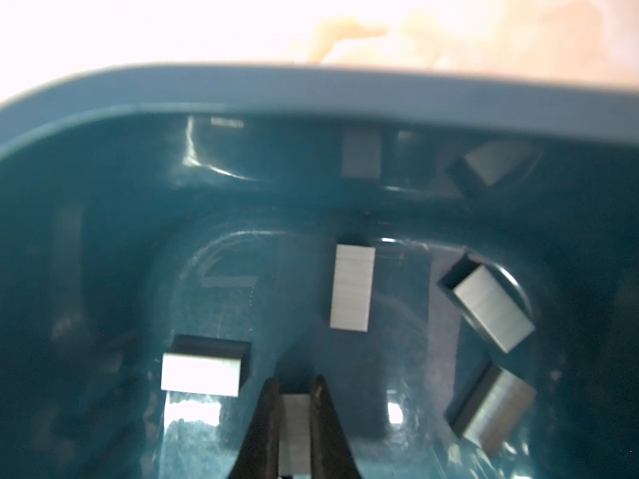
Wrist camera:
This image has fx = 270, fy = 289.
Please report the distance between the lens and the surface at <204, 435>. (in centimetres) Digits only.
9

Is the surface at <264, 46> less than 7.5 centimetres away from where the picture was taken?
No.

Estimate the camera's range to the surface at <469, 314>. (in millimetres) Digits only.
95

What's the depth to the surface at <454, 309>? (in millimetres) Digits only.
97

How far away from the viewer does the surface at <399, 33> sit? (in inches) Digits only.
4

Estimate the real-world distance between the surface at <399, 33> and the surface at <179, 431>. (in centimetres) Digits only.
15

